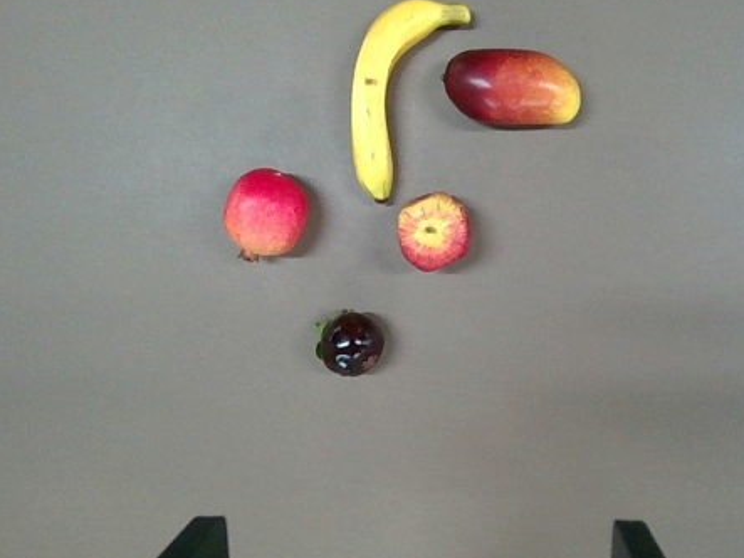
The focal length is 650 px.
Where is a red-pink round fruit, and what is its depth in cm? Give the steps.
Location: (266, 209)
Endpoints: (247, 173), (286, 251)
Size in pixels = sqrt((286 - 247)^2 + (251 - 173)^2) = 87 px
Real size: about 7.6 cm
Distance from the camera = focal length * real size / size in pixels = 650 * 7.6 / 87 = 56.8 cm
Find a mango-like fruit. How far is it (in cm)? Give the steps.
Location: (501, 86)
Endpoints: (445, 88), (580, 88)
Size in pixels = 580 - 445 = 135 px
Real size: about 11.7 cm
Distance from the camera = focal length * real size / size in pixels = 650 * 11.7 / 135 = 56.3 cm
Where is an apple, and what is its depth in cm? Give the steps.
Location: (434, 221)
Endpoints: (425, 195), (443, 267)
Size in pixels = sqrt((443 - 425)^2 + (267 - 195)^2) = 74 px
Real size: about 6.4 cm
Distance from the camera = focal length * real size / size in pixels = 650 * 6.4 / 74 = 56.2 cm
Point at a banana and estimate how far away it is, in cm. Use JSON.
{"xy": [408, 22], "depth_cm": 57.5}
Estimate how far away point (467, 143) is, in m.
0.618
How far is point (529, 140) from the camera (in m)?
0.615
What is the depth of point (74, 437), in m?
0.678
